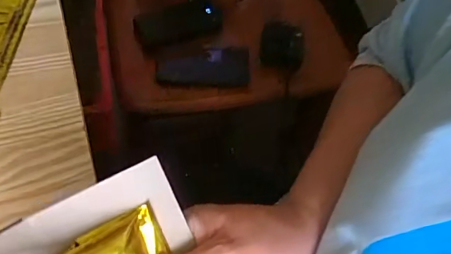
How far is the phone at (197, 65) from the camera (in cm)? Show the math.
Opposite edges: (156, 67), (249, 67)
Actual span across the view ≈ 17.5 cm
Span in the image = 249 − 156 = 93 px
Focal length ≈ 450 px
Distance = focal length × actual span ÷ span in the image = 450 × 17.5 ÷ 93 = 84.7 cm
